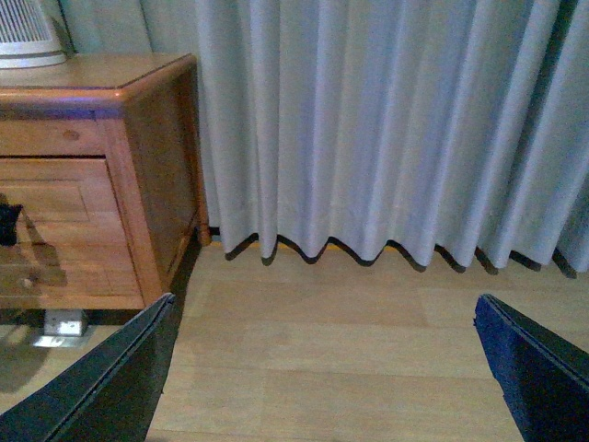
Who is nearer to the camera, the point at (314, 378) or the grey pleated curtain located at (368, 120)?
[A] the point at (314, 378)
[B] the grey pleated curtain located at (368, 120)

[A] the point at (314, 378)

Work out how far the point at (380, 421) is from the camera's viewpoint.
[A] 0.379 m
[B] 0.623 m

[B] 0.623 m

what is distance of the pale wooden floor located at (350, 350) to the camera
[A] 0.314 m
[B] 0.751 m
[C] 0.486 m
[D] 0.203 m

[B] 0.751 m

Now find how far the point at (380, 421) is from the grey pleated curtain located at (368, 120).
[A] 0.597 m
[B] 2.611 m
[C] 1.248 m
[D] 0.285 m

[A] 0.597 m

